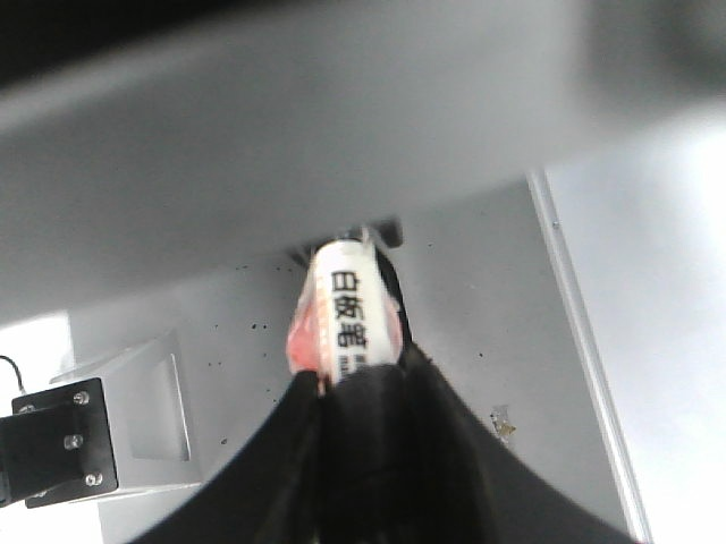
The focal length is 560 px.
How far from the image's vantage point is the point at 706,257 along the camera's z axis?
0.294 metres

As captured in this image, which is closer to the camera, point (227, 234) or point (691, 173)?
point (227, 234)

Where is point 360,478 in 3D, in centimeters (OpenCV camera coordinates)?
(0.0, 3.6, 9.1)

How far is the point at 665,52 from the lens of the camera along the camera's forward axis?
6.40 inches

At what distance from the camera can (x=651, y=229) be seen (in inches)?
12.70

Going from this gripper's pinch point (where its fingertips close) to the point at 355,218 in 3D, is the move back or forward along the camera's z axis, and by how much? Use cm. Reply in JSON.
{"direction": "forward", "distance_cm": 5.9}

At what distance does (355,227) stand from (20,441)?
0.289 meters

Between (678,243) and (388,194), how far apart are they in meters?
0.213

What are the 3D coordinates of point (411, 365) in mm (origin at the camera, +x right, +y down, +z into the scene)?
(11, 22, 114)

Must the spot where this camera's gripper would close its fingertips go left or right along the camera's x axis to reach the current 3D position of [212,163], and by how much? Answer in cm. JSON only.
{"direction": "left", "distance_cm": 4.4}

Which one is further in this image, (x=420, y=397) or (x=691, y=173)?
(x=691, y=173)

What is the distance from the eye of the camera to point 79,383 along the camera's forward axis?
0.363 meters

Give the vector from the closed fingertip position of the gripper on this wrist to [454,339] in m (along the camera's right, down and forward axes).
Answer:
(0.177, 0.121, 0.943)

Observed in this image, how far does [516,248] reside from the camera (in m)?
1.050

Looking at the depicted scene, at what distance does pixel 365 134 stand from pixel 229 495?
0.359ft

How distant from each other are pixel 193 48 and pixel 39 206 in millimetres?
66

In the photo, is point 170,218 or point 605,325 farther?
point 605,325

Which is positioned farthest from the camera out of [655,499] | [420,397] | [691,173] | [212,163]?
[655,499]

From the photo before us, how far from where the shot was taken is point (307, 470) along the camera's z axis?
85 mm

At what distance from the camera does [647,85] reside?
0.169m

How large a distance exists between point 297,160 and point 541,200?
0.285 m

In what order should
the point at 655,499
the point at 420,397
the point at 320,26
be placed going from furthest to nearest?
the point at 655,499
the point at 320,26
the point at 420,397

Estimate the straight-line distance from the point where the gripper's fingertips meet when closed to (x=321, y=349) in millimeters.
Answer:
17

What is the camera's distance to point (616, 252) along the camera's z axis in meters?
0.349

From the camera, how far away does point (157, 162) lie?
0.158 metres

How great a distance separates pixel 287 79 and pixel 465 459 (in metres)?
0.106

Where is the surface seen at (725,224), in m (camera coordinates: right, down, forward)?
(0.183, -0.017, 0.282)
